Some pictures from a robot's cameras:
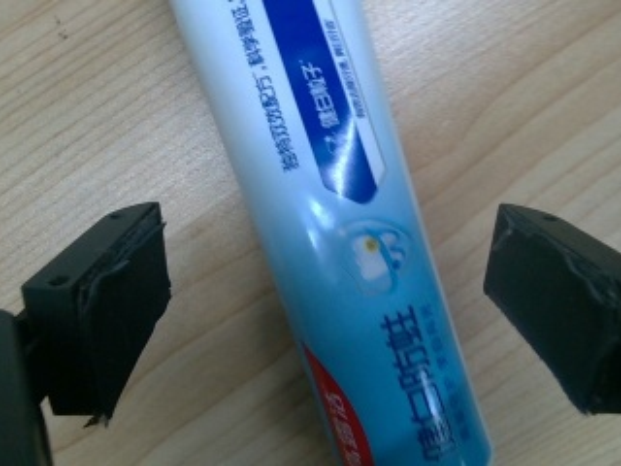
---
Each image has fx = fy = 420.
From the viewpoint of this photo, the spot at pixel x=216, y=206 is 12 centimeters away.
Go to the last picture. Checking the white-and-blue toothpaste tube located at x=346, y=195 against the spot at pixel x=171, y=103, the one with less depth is the white-and-blue toothpaste tube located at x=346, y=195.
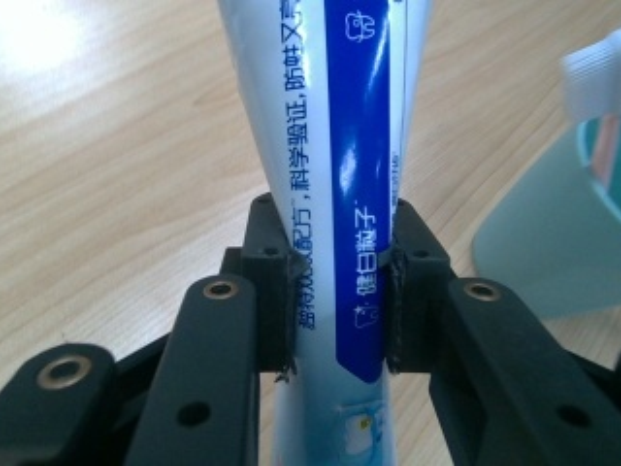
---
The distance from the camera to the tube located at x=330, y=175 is 8 centimeters.
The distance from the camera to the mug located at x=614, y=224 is 16 centimeters.
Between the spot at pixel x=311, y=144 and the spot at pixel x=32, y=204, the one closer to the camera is the spot at pixel x=311, y=144.
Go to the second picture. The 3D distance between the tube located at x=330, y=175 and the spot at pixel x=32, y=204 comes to 21 centimeters.
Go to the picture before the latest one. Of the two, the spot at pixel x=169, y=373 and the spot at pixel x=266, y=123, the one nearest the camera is the spot at pixel x=266, y=123.
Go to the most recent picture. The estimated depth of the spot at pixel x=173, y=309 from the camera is 21 centimeters.
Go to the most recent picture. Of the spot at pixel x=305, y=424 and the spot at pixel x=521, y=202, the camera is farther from the spot at pixel x=521, y=202.
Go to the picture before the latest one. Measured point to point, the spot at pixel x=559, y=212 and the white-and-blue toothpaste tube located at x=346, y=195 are 7 centimeters apart.
